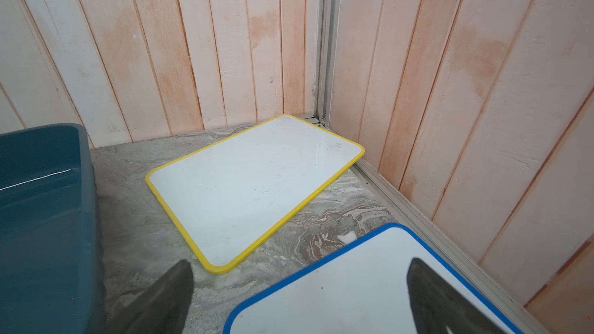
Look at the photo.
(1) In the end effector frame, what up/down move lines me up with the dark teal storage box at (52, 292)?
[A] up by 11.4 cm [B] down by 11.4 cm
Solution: B
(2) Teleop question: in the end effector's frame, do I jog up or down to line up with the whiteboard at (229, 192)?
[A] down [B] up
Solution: A
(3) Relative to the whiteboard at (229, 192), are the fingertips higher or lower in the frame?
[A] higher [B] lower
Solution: B
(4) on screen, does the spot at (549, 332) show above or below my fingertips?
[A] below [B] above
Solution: A
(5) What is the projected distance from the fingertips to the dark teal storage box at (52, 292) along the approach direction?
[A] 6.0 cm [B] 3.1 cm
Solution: A
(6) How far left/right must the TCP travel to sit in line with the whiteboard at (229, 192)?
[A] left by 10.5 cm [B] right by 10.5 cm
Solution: A
